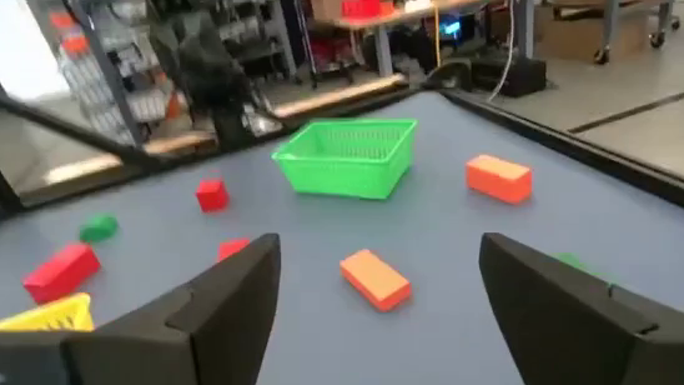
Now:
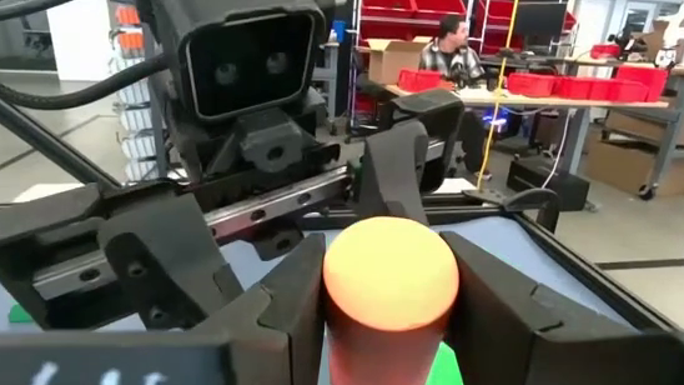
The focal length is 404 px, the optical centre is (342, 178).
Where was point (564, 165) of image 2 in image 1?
[520, 52]
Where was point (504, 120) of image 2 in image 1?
[458, 26]
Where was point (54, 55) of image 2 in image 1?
[0, 84]
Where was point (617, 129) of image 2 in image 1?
[564, 4]
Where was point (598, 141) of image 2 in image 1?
[551, 21]
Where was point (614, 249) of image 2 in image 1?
[580, 114]
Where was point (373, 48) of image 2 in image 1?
out of view
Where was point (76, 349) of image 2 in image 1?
on the gripper
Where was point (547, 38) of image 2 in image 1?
out of view
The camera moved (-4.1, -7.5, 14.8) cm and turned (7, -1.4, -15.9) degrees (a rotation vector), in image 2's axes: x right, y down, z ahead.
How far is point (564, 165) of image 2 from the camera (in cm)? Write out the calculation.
In image 1: (520, 52)
Lens distortion: small
With the camera's turn undone = (520, 52) rotated by (-7, 1.4, 15.9) degrees = (548, 156)
Shift in x = 548 − 564 = -16 px
Pixels from centre = 548 − 342 = 206 px
Depth = (focal length × move right − pixels from centre × move ahead) / shift = (404 × (-4.1) − 206 × 14.8) / (-16) = (-1656.4 − 3048.8) / (-16) = -4705.2 / (-16) = 294.1 cm
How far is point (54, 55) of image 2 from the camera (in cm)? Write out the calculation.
In image 1: (0, 84)
Lens distortion: small
With the camera's turn undone = (0, 84) rotated by (-7, 1.4, 15.9) degrees = (57, 52)
Shift in x = 57 − 54 = 3 px, too small to triangulate
Depth by eye ≈ 438.0 cm
